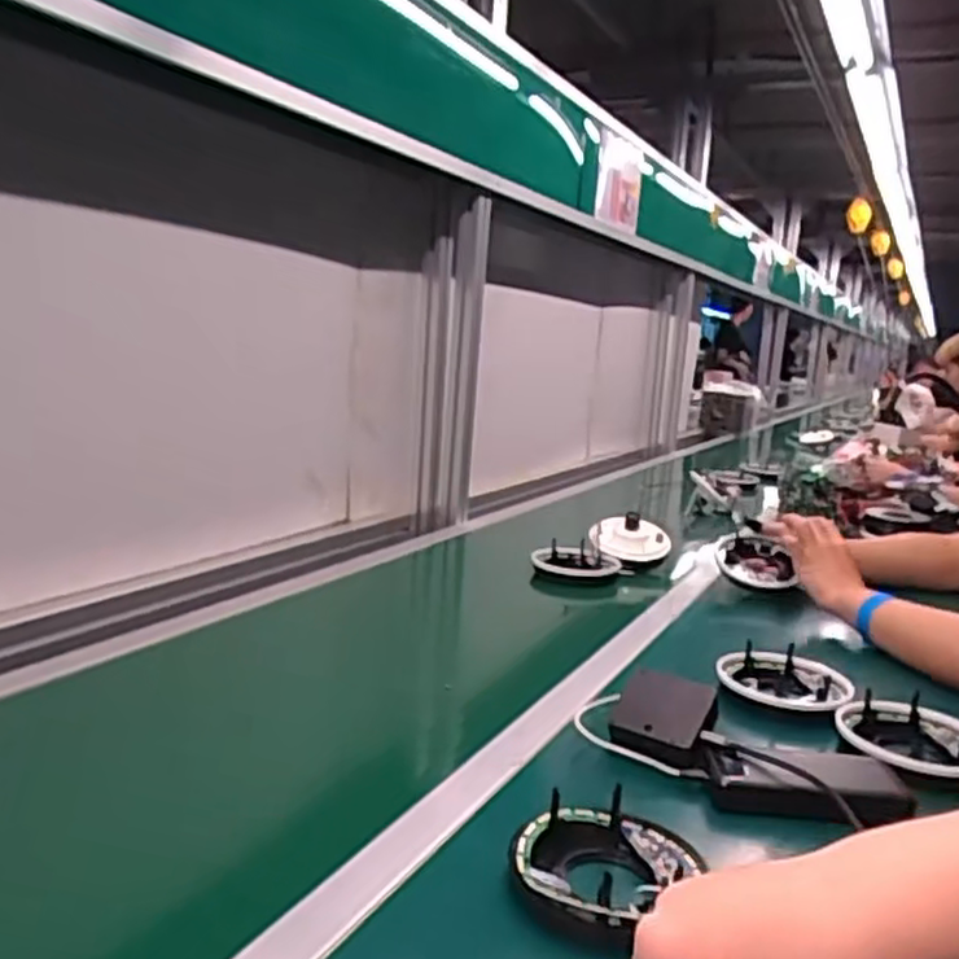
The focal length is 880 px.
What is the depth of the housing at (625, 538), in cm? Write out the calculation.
Edges: (597, 522), (662, 561)
Actual size ≈ 12.2 cm
Size in the image = √((662 - 597)² + (561 - 522)²) = 76 px
Distance = focal length · actual size / size in the image = 880 · 12.2 / 76 = 141.3 cm
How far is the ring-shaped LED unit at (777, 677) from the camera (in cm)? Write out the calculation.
Edges: (715, 663), (855, 691)
Actual size ≈ 15.1 cm
Size in the image = √((855 - 715)² + (691 - 663)²) = 143 px
Distance = focal length · actual size / size in the image = 880 · 15.1 / 143 = 92.9 cm
